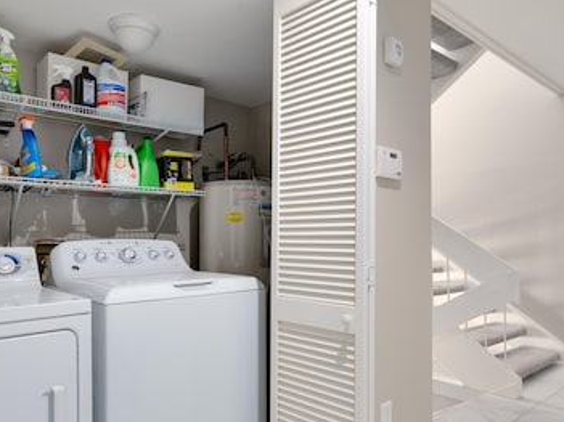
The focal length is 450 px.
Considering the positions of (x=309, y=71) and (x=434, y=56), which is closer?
(x=309, y=71)

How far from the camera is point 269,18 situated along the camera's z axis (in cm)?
199

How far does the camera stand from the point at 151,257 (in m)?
1.95

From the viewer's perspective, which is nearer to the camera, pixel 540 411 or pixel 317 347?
pixel 317 347

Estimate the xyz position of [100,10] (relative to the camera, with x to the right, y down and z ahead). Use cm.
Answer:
(-74, -81, 182)

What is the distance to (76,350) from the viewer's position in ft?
4.08

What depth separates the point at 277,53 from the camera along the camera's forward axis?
5.55 ft

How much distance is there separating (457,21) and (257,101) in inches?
47.3

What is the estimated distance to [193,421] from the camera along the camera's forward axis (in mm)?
1473

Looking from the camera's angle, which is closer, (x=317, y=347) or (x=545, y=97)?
(x=317, y=347)

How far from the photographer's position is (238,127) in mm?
2979

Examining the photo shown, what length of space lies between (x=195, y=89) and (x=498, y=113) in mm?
3201

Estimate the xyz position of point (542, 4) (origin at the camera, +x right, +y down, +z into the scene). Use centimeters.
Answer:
(136, -109, 264)

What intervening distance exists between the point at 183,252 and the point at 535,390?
2.67 m

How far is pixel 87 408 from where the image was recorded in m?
1.25

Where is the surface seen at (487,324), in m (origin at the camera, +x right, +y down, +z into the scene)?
(1.74, 0.99, 4.04)

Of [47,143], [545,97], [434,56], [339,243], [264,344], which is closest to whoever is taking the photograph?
[339,243]

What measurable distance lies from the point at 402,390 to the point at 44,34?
2237mm

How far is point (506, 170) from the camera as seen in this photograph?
4346 millimetres

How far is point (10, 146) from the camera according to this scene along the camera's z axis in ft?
6.45

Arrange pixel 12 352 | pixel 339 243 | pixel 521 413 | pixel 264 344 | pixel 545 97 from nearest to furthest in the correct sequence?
pixel 12 352 < pixel 339 243 < pixel 264 344 < pixel 521 413 < pixel 545 97

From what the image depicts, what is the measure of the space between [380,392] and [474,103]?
11.4ft

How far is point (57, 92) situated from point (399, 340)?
1.81 metres
